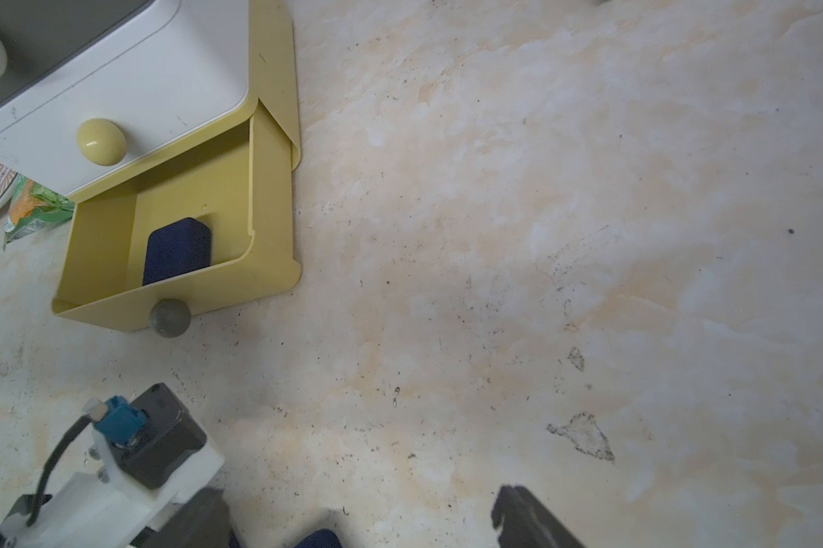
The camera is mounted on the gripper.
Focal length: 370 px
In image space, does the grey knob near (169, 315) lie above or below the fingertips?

above

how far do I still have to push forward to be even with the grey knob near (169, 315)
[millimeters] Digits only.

169

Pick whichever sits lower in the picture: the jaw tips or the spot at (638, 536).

the spot at (638, 536)

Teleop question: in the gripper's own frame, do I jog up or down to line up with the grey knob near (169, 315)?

down

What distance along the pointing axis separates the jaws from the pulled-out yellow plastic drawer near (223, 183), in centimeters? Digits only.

28.3

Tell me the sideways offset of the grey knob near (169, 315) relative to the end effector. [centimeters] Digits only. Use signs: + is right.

-14.4

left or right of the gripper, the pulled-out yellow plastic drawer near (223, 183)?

left

